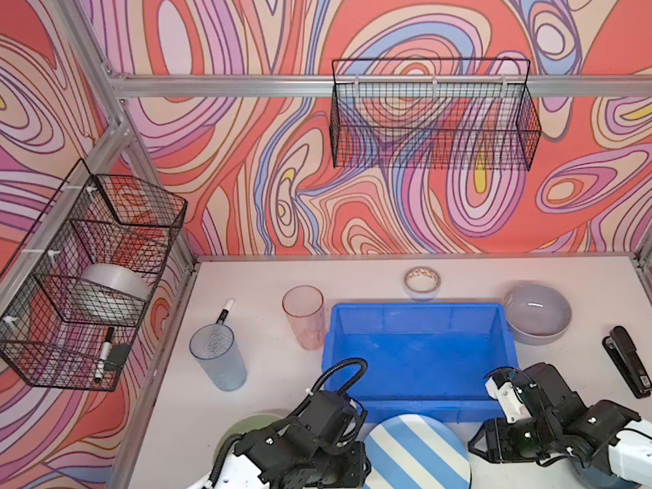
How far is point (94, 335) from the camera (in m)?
0.763
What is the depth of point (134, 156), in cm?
101.1
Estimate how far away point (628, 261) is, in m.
1.254
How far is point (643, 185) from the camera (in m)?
1.141
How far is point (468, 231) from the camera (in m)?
1.238
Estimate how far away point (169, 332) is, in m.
1.132
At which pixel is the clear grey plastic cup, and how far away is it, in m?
(213, 347), 0.979 m
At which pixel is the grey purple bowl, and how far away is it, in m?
(542, 313), 1.100 m
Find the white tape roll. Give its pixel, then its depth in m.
(113, 293), 0.711 m
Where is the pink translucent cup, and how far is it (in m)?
(303, 305), 0.970 m
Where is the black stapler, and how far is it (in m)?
(619, 345), 1.011 m
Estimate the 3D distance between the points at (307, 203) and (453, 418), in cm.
61.6
